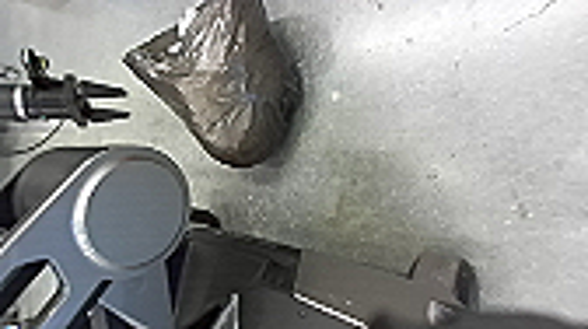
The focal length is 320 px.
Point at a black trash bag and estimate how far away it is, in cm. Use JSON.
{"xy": [215, 64], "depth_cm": 54.2}
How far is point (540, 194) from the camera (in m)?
0.427
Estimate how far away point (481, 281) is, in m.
0.468
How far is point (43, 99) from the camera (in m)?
0.549
